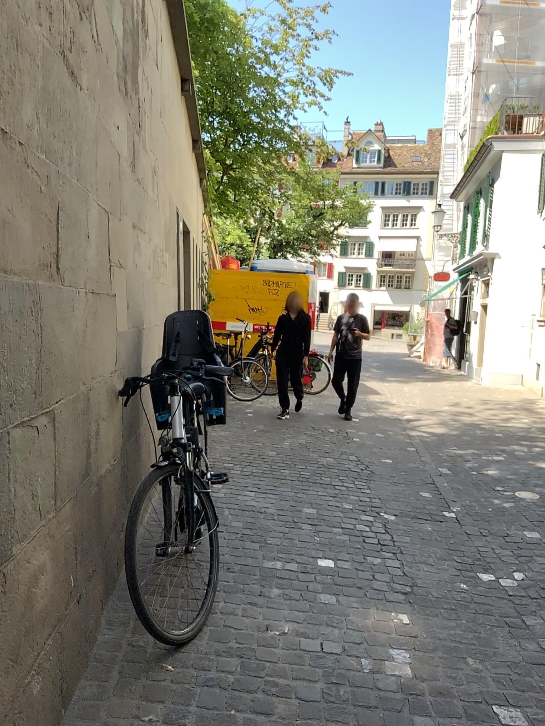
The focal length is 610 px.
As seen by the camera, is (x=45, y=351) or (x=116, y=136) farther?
(x=116, y=136)

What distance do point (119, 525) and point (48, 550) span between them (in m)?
1.11

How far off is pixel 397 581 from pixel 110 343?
1907mm

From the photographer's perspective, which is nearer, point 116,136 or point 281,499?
point 116,136

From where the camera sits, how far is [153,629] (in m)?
2.24

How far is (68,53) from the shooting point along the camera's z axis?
1942mm

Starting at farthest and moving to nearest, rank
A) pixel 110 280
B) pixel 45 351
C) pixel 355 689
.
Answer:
pixel 110 280, pixel 355 689, pixel 45 351

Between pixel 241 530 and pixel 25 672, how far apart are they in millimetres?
2190

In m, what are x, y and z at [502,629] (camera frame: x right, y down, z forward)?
(1.05, 1.23, 2.78)

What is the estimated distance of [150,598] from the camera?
8.75ft

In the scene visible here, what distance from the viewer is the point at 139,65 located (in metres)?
3.67

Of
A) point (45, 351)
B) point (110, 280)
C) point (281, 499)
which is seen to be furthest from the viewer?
point (281, 499)

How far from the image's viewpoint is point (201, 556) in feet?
10.5

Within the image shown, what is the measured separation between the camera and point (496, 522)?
4250 millimetres

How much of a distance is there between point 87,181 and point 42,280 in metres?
0.67

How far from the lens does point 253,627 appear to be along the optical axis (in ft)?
8.44

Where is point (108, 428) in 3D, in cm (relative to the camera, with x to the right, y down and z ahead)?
(-71, 29, 261)

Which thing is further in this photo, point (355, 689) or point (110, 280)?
point (110, 280)

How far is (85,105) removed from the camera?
2.16 metres

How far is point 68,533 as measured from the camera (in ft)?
6.48

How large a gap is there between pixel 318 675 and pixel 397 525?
194cm

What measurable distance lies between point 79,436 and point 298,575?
5.09 ft

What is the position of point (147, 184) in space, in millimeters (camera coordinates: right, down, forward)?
(-835, -1170, 4023)
